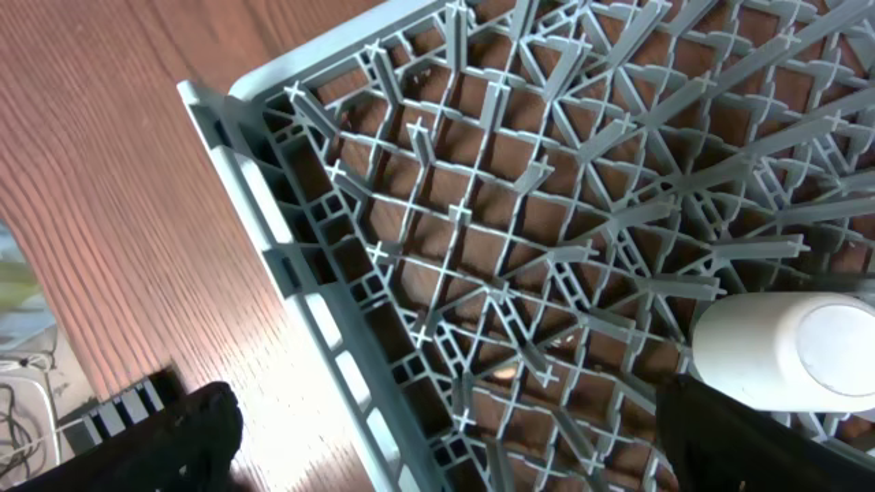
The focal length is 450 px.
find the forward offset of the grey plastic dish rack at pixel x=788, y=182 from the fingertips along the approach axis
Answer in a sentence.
Along the gripper's pointing direction, the grey plastic dish rack at pixel x=788, y=182 lies ahead of the fingertips by 0.235 m.

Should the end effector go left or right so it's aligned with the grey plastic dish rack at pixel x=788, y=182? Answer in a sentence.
Relative to the end effector, the grey plastic dish rack at pixel x=788, y=182 falls on the right.

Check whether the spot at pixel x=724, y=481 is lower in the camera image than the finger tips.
Yes.

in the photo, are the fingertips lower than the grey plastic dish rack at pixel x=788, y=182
Yes.

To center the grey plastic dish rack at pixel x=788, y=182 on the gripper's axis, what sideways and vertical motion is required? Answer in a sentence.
To center the grey plastic dish rack at pixel x=788, y=182 on the tool axis, the gripper moves 0.251 m right and 0.025 m down.

